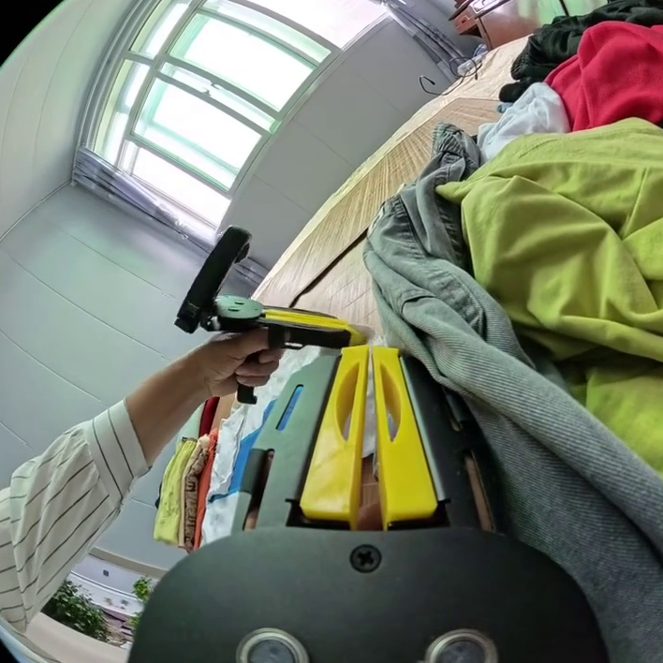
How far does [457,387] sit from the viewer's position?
0.285 feet

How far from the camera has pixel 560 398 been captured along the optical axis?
54mm

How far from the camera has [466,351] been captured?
0.286 feet

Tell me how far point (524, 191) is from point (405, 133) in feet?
3.91

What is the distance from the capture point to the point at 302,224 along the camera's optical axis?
7.741 ft

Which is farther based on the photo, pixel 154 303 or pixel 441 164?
pixel 154 303

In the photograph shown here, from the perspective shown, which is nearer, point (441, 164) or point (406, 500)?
point (406, 500)

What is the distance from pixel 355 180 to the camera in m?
1.17

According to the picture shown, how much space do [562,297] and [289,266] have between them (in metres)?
1.26

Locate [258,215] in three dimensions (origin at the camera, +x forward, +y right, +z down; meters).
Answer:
(2.367, -0.712, -1.100)

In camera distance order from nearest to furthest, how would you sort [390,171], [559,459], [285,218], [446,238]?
1. [559,459]
2. [446,238]
3. [390,171]
4. [285,218]

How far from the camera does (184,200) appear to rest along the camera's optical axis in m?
2.47

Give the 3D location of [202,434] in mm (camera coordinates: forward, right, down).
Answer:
(1086, -612, 456)

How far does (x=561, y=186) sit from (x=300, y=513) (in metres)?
0.19

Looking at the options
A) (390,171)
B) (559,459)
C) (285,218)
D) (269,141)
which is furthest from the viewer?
(285,218)

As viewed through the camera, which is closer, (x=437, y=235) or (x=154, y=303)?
(x=437, y=235)

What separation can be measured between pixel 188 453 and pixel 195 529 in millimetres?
261

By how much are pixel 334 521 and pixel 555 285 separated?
0.469ft

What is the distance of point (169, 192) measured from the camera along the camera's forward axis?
2.40m

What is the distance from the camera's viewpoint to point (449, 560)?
0.117 ft

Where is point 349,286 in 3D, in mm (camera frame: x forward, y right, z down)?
(533, 36, -93)

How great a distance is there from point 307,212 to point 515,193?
2404mm

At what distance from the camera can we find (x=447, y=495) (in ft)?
0.17
